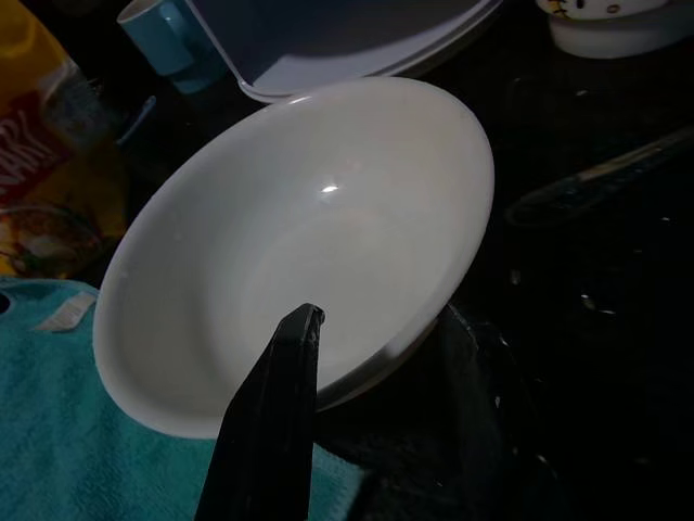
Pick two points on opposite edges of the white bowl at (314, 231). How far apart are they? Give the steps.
Real size ~ 14.5 cm
Edge pixels: (151, 428), (435, 87)
Apparent size = sqrt((435 - 151)**2 + (428 - 87)**2) = 444 px
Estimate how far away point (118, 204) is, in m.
0.305
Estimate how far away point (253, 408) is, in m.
0.071
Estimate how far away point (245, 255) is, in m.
0.198
